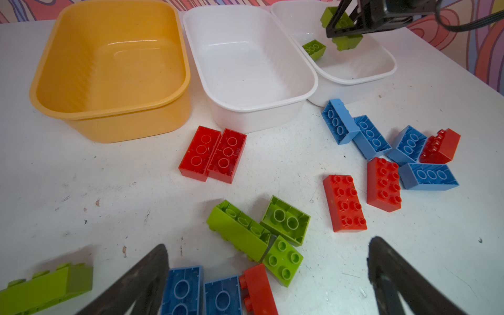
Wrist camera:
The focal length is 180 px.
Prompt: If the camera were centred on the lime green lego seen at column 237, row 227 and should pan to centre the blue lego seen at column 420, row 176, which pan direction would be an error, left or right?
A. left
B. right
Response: A

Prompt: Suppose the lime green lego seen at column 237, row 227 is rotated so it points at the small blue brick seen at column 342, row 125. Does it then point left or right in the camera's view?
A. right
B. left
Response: A

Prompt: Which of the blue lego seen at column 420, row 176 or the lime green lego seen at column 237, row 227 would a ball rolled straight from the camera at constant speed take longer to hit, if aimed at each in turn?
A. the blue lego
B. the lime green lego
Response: A

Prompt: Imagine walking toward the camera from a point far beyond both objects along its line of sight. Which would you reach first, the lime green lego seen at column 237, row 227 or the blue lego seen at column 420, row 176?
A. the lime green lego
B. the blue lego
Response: B

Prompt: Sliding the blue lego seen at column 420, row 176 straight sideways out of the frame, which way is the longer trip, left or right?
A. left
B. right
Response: A

